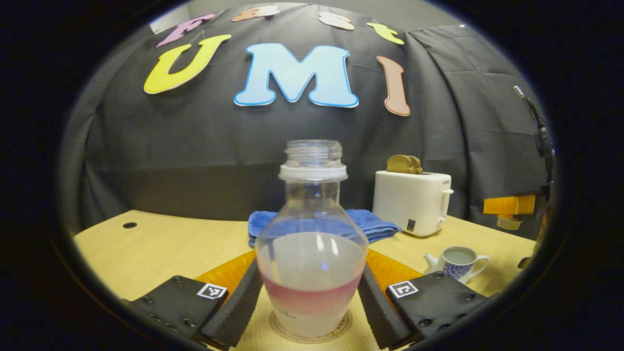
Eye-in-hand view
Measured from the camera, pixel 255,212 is forty centimetres away.
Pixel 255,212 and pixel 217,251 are sixteen centimetres apart.
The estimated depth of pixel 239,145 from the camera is forty-one centimetres.
